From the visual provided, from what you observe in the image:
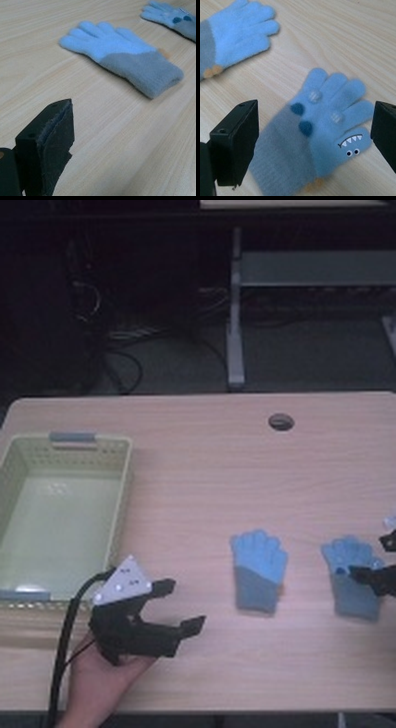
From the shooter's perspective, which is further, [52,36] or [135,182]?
[52,36]

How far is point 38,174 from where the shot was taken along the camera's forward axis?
6.9cm

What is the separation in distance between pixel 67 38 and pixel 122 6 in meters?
0.133

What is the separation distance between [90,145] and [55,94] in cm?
5.7

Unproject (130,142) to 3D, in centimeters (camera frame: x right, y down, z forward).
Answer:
(2.5, 3.5, 15.4)

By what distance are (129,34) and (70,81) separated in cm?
10.3

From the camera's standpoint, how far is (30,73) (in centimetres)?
19.3

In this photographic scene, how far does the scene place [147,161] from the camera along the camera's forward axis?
0.145 metres

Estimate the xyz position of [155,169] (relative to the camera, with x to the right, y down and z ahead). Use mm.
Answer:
(41, 52, 142)

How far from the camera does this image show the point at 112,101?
0.593 ft

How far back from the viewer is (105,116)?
6.64 inches

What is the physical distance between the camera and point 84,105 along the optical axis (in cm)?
17.5

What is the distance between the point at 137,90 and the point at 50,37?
0.116 m

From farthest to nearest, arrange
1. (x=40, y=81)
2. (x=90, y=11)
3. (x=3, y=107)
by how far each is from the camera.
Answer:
(x=90, y=11)
(x=40, y=81)
(x=3, y=107)

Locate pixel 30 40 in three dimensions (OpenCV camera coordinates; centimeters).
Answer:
(-7.1, -6.0, 22.4)

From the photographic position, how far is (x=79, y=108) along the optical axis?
0.172 metres

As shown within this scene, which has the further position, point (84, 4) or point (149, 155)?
point (84, 4)

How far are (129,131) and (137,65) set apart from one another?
0.069 meters

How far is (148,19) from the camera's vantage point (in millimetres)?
290

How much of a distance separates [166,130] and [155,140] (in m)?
0.016

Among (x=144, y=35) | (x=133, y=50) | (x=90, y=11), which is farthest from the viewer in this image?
(x=90, y=11)

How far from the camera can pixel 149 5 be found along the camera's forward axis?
0.322 meters

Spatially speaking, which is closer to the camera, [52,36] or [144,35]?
[52,36]
